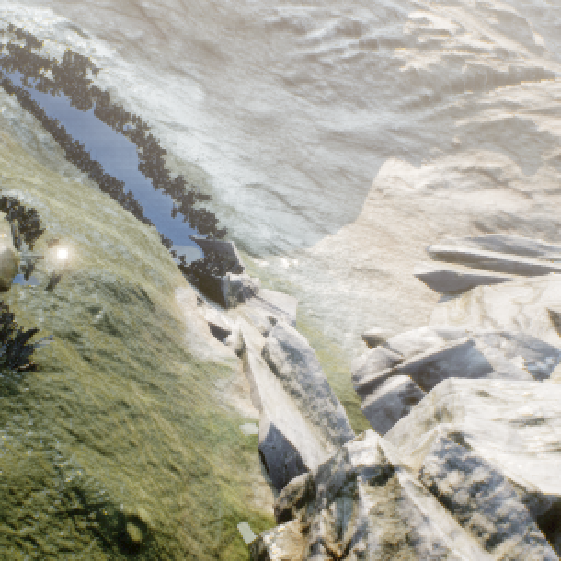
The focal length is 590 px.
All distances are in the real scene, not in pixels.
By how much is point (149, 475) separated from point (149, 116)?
16681 millimetres

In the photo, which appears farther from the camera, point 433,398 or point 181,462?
point 433,398

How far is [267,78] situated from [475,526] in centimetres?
2546

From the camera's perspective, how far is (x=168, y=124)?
2114 cm

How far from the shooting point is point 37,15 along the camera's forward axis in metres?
21.6

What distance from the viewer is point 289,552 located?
6.84 m

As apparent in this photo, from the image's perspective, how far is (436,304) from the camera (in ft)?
63.3

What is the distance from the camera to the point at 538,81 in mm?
42250

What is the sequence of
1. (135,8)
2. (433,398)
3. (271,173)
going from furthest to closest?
(135,8), (271,173), (433,398)

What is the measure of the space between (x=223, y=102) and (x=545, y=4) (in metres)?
46.2

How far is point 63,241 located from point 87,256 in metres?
0.42

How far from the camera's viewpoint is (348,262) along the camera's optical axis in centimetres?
1915

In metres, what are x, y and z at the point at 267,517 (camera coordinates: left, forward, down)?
(0.20, 7.59, 3.04)

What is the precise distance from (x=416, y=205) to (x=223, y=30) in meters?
13.6

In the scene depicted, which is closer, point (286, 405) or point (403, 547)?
point (403, 547)

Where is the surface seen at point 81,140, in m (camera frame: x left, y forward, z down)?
(5.38, 15.41, -3.77)

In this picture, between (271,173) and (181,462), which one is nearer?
(181,462)

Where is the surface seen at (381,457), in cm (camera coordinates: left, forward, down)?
(-114, 692, 203)

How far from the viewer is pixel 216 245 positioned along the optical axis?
14.9 m

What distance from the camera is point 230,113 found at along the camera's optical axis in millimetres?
24875

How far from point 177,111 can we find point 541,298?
1441 centimetres

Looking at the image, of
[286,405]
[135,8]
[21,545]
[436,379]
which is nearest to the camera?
[21,545]

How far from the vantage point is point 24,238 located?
7.96 m
